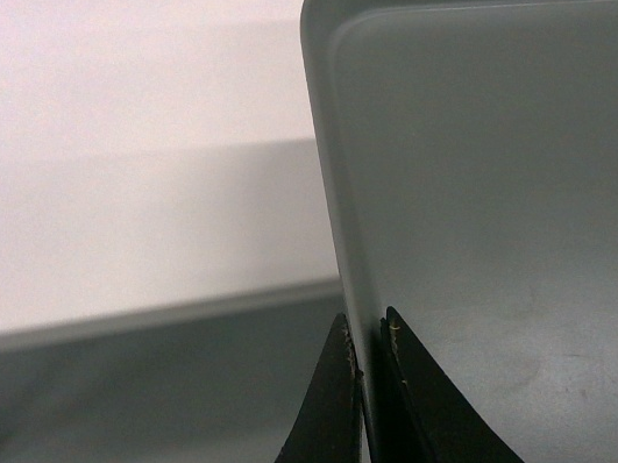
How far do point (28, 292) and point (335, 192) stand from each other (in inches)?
6.31

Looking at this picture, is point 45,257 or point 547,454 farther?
point 45,257

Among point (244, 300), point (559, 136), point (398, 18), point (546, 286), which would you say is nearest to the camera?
point (546, 286)

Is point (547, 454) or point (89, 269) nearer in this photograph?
point (547, 454)

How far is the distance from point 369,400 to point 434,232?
4.7cm

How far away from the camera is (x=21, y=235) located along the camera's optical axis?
21.8cm

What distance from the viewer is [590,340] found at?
0.104m

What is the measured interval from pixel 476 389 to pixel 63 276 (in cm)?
18.3

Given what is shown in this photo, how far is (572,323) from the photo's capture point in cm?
10.5

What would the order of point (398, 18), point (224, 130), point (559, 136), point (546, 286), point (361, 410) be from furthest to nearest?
1. point (224, 130)
2. point (398, 18)
3. point (559, 136)
4. point (546, 286)
5. point (361, 410)

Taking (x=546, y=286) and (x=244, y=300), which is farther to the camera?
(x=244, y=300)

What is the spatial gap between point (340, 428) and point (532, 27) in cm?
15.0

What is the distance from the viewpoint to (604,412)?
98mm

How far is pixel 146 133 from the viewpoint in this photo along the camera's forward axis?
9.78 inches

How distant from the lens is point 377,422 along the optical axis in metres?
0.086

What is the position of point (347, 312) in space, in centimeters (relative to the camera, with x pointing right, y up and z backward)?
(0.7, -1.5, -9.0)

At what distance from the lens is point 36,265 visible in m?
0.212

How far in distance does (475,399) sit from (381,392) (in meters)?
0.022

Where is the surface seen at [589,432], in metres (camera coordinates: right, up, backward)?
(0.058, -0.042, -0.096)

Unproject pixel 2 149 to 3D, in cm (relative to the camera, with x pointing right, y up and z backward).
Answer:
(-15.8, 4.3, -24.3)

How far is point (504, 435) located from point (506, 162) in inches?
2.73

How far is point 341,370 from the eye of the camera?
0.257ft

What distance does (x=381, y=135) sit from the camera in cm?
12.8
